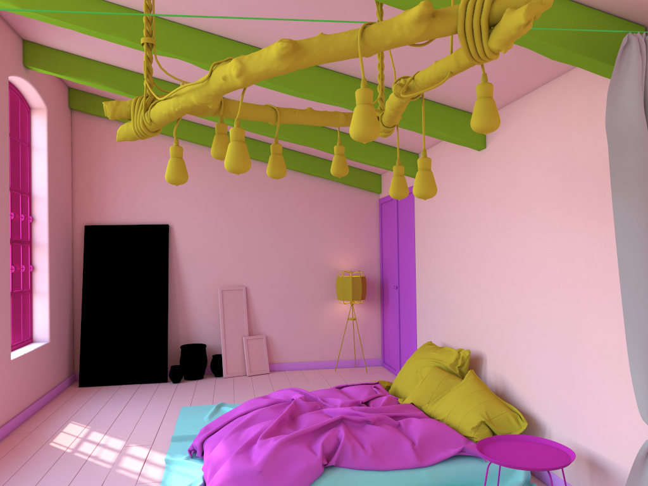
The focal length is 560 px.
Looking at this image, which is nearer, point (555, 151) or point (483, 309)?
point (555, 151)

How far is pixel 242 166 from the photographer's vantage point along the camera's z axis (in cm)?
209

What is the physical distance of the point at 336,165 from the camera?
3041 mm

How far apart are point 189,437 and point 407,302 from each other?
11.1 ft

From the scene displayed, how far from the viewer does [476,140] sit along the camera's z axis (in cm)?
503

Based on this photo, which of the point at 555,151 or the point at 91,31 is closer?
the point at 555,151

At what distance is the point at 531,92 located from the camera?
4.28m

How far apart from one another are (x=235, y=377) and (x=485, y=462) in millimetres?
4604

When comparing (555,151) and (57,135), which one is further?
(57,135)

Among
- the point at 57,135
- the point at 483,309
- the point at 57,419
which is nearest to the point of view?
the point at 483,309

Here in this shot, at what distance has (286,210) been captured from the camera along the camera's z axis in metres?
8.45

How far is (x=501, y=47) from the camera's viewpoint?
1760 mm

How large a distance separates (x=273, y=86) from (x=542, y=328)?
291cm

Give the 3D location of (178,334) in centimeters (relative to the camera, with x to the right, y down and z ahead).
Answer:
(-211, 124, 816)

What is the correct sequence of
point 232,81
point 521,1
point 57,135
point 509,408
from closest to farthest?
point 521,1, point 232,81, point 509,408, point 57,135

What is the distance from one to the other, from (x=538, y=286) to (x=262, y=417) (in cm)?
244

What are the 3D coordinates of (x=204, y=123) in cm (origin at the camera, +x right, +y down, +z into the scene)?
(-171, -180, 804)

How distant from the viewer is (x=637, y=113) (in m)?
2.76

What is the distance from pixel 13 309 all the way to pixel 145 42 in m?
4.90

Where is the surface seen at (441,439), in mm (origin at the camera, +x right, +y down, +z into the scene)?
(882, 1428, 4217)

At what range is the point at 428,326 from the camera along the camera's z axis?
6584 mm

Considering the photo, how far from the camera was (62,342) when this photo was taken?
7394mm

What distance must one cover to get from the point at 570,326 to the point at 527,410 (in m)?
0.94
